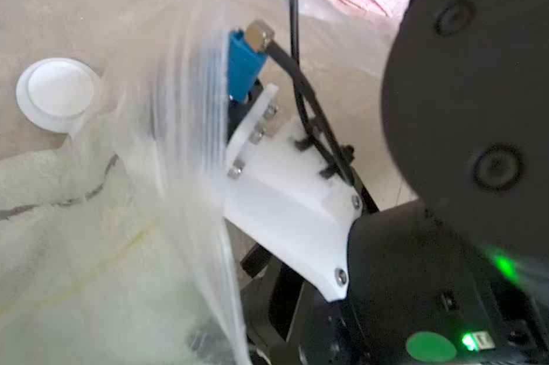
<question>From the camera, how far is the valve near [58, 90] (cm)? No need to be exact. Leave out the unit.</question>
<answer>28</answer>
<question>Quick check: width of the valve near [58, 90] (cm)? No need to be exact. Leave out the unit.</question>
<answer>5</answer>
